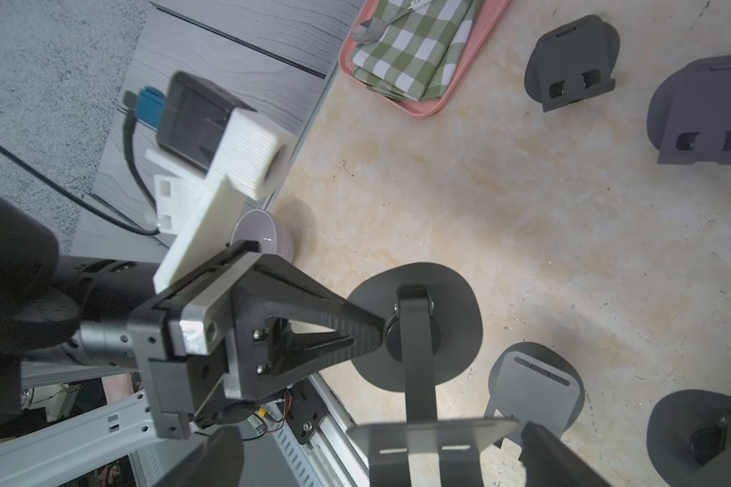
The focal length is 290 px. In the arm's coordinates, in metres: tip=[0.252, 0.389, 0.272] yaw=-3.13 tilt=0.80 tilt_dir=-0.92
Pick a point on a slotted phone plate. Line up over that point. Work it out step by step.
Slotted phone plate: pixel (432, 436)
Spot straight below the gripper: (411, 415)
Error right in the picture ≈ 0.005 m
Error up in the picture ≈ -0.009 m
Picture right, in the arm's axes = (cos(yaw), sin(yaw)) = (cos(-3.13), sin(-3.13)) = (-1.000, -0.012)
Picture up, in the arm's axes = (-sin(yaw), cos(yaw)) = (0.012, -1.000)
Move = error right × picture right + error up × picture up = 0.005 × (-1.000, -0.012) + (-0.009) × (0.012, -1.000) = (-0.005, 0.009) m
New position = tip + move = (0.252, 0.389) + (-0.005, 0.009) = (0.247, 0.398) m
Length of the move = √((-0.005)² + 0.009²) = 0.010 m
Lined up before the move (within 0.02 m)? 0.010 < 0.02, so yes
